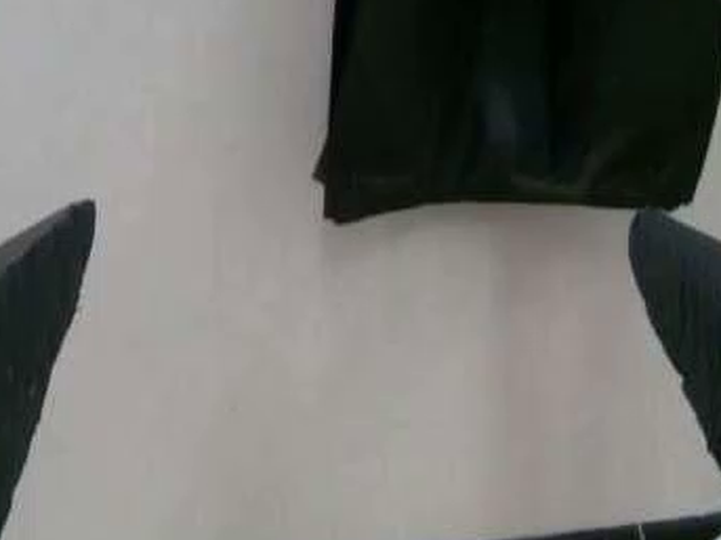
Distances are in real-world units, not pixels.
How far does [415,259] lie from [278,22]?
0.196 m

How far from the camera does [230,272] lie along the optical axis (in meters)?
0.568

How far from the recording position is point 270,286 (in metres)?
0.581

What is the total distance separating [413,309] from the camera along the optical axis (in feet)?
2.027

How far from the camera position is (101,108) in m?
0.500

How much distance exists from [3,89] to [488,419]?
18.98 inches

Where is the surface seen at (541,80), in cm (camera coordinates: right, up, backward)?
(13.6, 10.7, -51.8)

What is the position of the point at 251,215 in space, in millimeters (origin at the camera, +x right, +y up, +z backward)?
(-89, 34, -556)

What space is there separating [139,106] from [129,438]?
9.06 inches

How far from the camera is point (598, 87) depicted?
0.521 meters

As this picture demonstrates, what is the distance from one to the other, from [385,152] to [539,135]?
12.2 centimetres

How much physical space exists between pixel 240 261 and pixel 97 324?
0.416ft

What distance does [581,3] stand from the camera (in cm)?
49.6

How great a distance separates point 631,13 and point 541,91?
0.242ft

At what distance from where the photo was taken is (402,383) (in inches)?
25.25

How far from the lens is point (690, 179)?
565mm

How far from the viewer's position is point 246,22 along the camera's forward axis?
0.503m

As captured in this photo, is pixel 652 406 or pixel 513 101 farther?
pixel 652 406

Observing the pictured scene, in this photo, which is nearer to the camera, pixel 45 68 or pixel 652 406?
pixel 45 68

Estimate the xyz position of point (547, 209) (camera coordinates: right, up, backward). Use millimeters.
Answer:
(165, 41, -614)

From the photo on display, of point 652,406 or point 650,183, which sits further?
point 652,406
